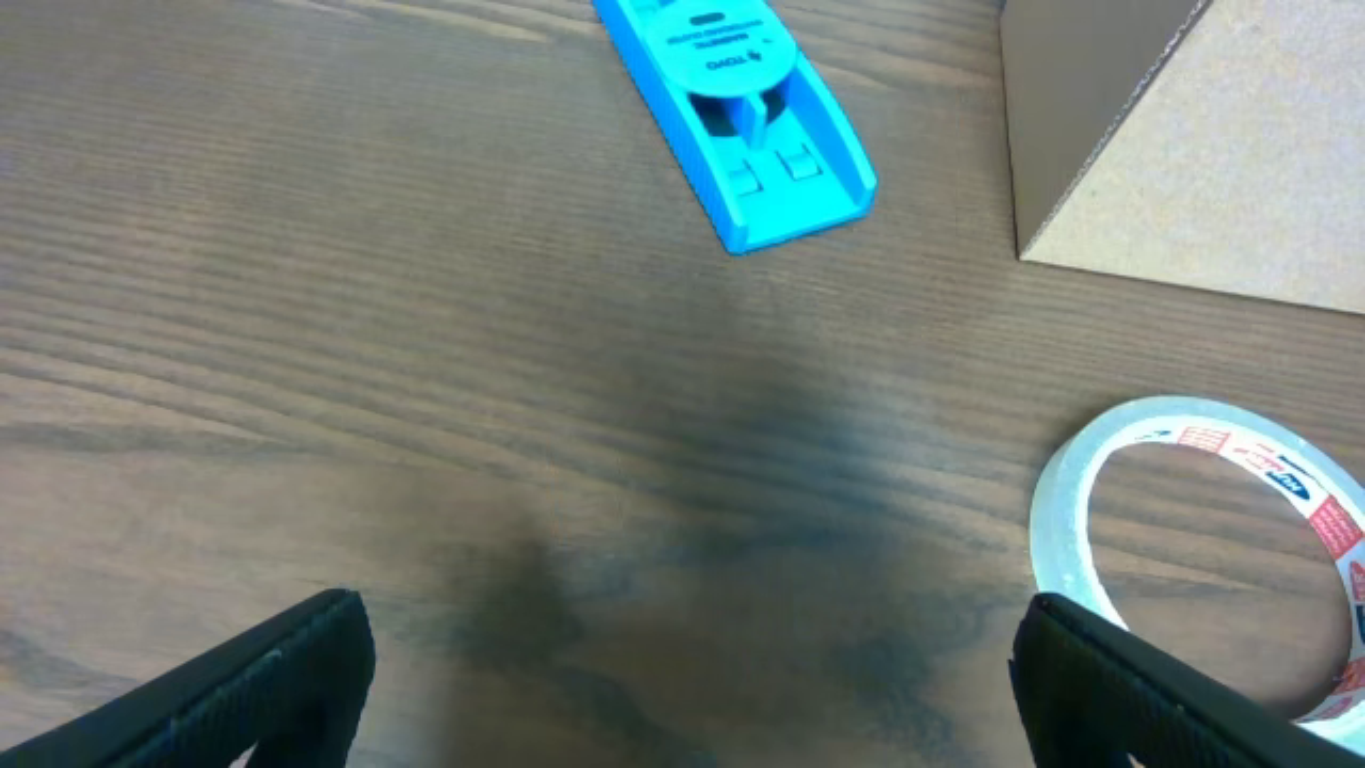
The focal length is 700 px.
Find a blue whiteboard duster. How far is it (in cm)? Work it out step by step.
Location: (760, 137)
Edge pixels: (667, 141), (810, 64)
Apparent size = sqrt((810 - 667)^2 + (141 - 64)^2) = 162 px
Real size ≈ 5.4 cm
Depth = focal length * real size / apparent size = 700 * 5.4 / 162 = 23.3 cm
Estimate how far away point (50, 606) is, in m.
0.17
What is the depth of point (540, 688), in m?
0.16
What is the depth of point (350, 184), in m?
0.23
